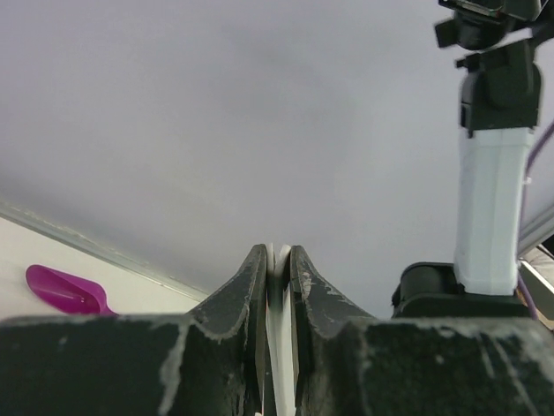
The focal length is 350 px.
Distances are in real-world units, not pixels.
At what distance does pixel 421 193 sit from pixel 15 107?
28.08 inches

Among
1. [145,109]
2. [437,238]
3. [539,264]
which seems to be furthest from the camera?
[539,264]

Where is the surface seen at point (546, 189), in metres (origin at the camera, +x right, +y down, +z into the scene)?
(0.539, -0.037, 0.671)

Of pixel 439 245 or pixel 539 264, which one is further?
pixel 539 264

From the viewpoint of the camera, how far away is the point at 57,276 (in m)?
0.488

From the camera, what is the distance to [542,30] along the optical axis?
0.292 metres

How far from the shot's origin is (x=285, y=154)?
605 mm

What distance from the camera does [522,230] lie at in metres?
0.722

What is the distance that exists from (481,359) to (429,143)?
2.104ft

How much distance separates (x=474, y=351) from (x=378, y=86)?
57.8cm

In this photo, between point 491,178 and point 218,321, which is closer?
point 218,321

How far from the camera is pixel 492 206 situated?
0.339 metres

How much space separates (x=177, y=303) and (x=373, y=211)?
0.417 m

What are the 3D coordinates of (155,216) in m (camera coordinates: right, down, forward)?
(-0.231, 0.017, 0.660)

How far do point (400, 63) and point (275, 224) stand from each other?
1.179ft

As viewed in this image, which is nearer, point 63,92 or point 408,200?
point 63,92

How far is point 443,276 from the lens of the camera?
396 mm

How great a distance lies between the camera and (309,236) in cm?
70.1

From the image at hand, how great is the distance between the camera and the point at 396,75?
0.542m

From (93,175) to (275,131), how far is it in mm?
332

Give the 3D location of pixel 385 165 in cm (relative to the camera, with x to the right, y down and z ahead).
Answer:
(19.8, -7.8, 62.5)

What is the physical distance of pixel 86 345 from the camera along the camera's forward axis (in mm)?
32

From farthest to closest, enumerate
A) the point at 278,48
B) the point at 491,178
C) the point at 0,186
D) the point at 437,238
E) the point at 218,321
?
the point at 437,238 > the point at 0,186 > the point at 278,48 > the point at 491,178 > the point at 218,321
